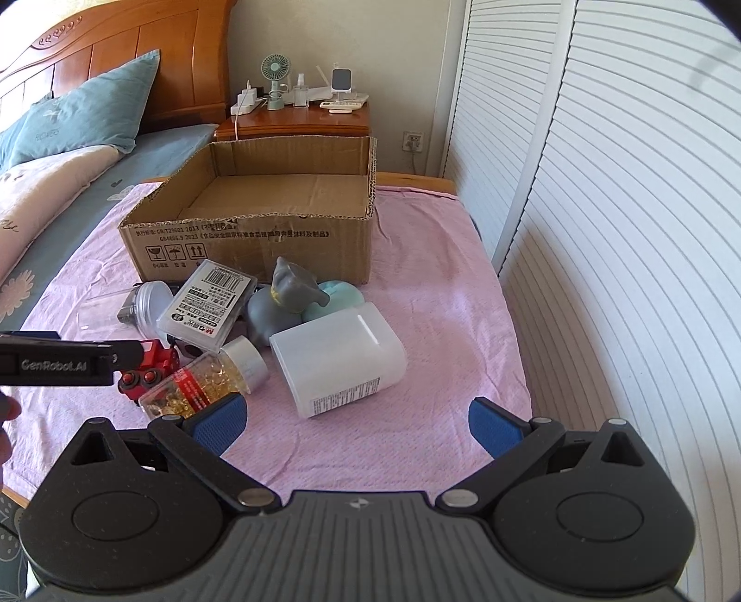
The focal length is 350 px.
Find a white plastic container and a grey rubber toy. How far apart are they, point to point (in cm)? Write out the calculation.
White plastic container: at (335, 360), depth: about 23.0 cm
Grey rubber toy: at (273, 310), depth: about 26.0 cm
Difference in the image plane: about 6.0 cm
Depth difference = 26.0 - 23.0 = 3.0 cm
Straight-line distance = sqrt(difference in the image plane^2 + depth difference^2) = sqrt(6.0^2 + 3.0^2) = 6.7 cm
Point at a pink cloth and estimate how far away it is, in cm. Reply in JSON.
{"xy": [433, 285], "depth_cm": 34.3}
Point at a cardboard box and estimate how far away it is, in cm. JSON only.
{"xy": [243, 203], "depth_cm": 41.7}
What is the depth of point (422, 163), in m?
1.368
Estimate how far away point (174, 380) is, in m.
0.204
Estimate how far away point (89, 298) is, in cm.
31.2
